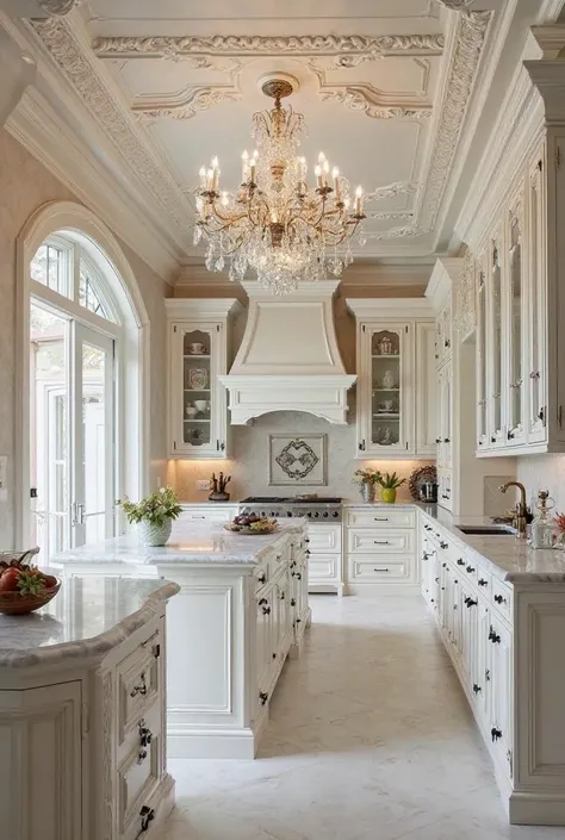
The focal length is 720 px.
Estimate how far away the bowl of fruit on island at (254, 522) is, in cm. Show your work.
Edges: (224, 526), (278, 526)
Physical size ≈ 30.8 cm
Apparent size = 278 − 224 = 54 px
Depth = focal length × physical size ÷ apparent size = 720 × 30.8 ÷ 54 = 410.7 cm
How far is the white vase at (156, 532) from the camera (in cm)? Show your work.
Edges: (136, 527), (172, 527)
Physical size ≈ 17.1 cm
Apparent size = 172 − 136 = 36 px
Depth = focal length × physical size ÷ apparent size = 720 × 17.1 ÷ 36 = 342.0 cm
